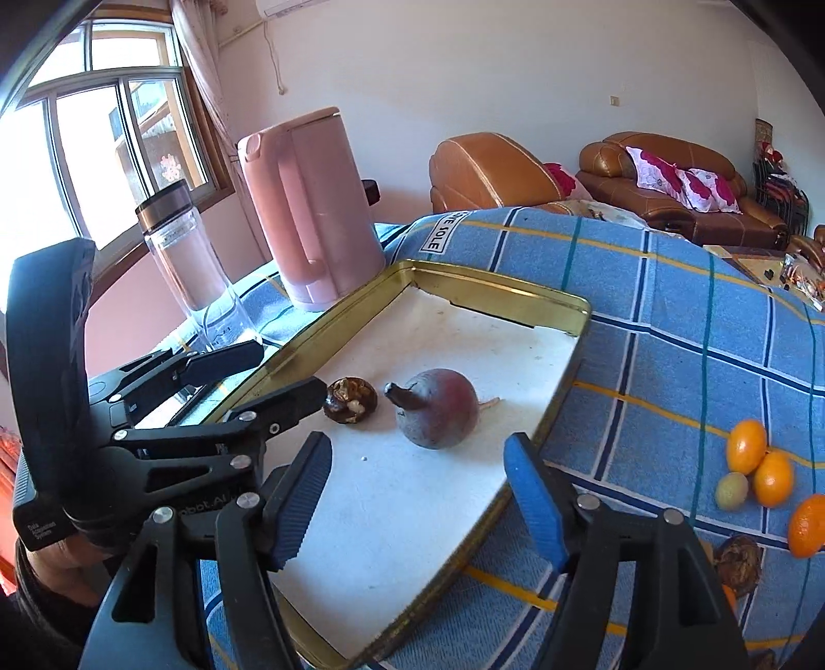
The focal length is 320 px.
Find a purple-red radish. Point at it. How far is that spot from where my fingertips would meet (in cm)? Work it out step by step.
Where the fingertips would meet: at (418, 442), depth ≈ 12.9 cm
Purple-red radish: at (436, 413), depth ≈ 17.8 cm
Ahead = object depth − fingertip depth = 17.8 − 12.9 = 4.9 cm
Right of the fingertips ≈ 1.1 cm
Down from the fingertips ≈ -0.3 cm
Distance = √(ahead² + right² + down²) = √(4.9² + 1.1² + (-0.3)²) = 5.0 cm
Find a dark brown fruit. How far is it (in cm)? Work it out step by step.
Location: (350, 401)
Edge pixels: (346, 423), (355, 377)
Span in the image = √((355 − 346)² + (423 − 377)²) = 47 px
Actual span ≈ 3.5 cm
Distance from the camera = focal length × actual span ÷ span in the image = 320 × 3.5 ÷ 47 = 23.8 cm
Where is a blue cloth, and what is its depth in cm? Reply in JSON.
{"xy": [686, 378], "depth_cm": 19.3}
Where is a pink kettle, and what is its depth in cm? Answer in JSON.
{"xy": [299, 164], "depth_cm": 24.9}
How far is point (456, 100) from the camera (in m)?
1.697
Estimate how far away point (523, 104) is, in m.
1.687
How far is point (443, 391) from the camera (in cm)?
18.1
